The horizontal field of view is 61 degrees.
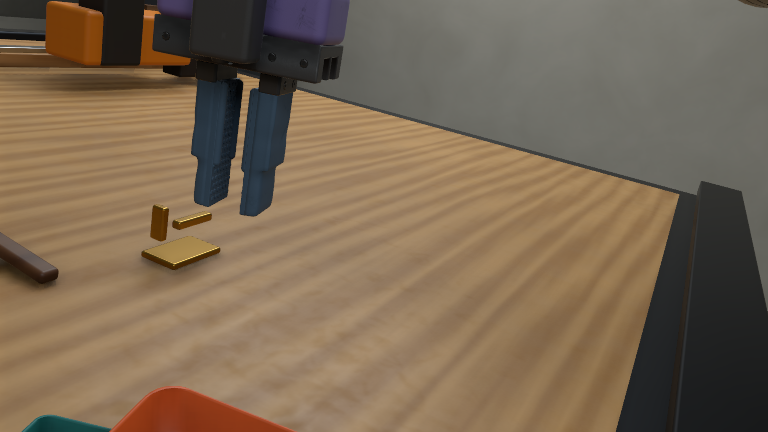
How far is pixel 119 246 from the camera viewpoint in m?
0.758

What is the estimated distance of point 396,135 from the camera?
1696 millimetres

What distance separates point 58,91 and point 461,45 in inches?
89.89

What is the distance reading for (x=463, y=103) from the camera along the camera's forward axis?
3406 mm

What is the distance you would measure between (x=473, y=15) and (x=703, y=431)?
2.986 metres

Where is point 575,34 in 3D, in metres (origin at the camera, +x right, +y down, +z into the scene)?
(0.901, -0.854, 3.098)

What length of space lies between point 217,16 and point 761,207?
311.3cm

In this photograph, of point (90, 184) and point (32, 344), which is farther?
point (90, 184)

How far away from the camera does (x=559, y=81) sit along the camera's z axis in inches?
124.91

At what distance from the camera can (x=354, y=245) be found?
902mm

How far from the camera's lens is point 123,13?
59.39 inches

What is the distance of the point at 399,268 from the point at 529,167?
86.7 cm

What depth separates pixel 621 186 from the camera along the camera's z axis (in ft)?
5.325

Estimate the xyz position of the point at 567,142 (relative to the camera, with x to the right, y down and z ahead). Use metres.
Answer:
(0.896, -0.359, 3.214)

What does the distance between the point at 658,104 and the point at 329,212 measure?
2446mm

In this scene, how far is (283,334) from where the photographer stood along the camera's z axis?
64.1 centimetres

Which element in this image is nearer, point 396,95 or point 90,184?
point 90,184

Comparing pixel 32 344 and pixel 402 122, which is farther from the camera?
pixel 402 122

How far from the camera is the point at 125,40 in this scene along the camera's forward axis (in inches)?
60.50

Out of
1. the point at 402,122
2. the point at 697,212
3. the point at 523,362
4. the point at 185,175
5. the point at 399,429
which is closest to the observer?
the point at 399,429

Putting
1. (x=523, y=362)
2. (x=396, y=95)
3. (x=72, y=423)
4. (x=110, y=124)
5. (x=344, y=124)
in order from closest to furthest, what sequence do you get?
(x=72, y=423) < (x=523, y=362) < (x=110, y=124) < (x=344, y=124) < (x=396, y=95)

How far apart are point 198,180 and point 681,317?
0.696 m

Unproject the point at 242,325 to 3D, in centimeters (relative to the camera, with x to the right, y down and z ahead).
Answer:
(-13.8, 10.7, 64.2)
